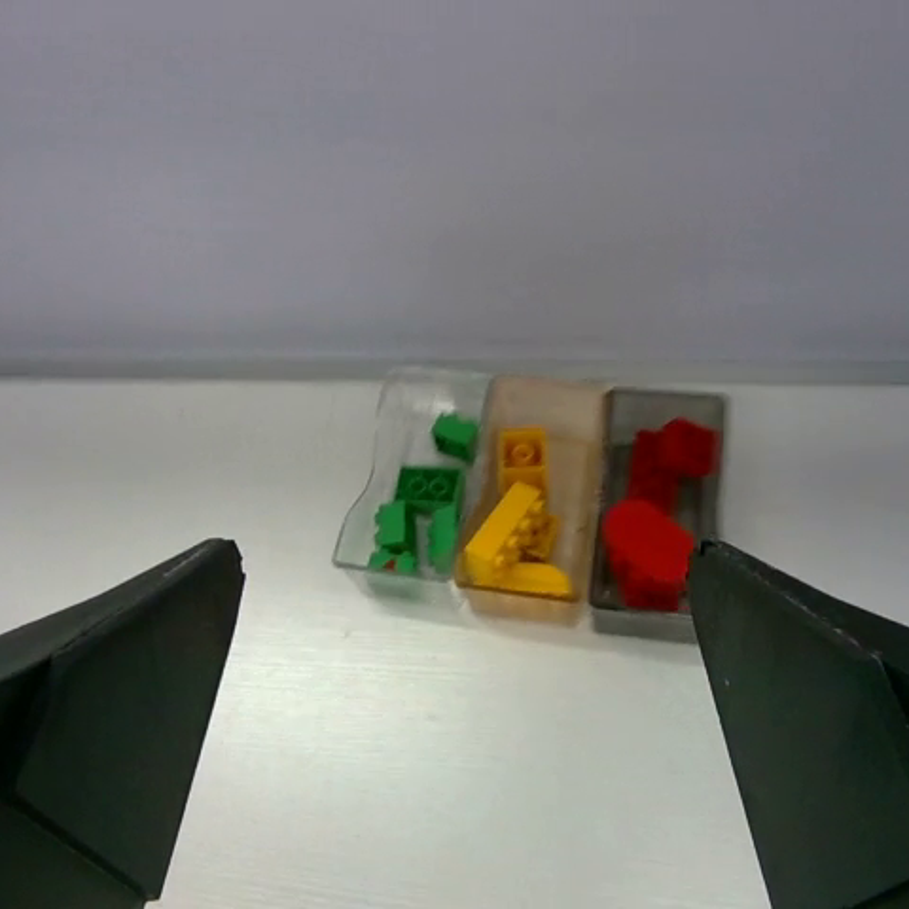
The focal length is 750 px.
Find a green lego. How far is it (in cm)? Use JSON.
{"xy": [455, 434], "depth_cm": 55.8}
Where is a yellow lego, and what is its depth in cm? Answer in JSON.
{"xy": [523, 445], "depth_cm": 53.1}
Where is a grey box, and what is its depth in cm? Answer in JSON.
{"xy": [631, 408], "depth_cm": 52.9}
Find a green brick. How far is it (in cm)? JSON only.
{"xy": [442, 531], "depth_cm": 51.5}
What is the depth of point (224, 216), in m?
0.527
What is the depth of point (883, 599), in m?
0.487
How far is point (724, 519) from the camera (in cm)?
53.1
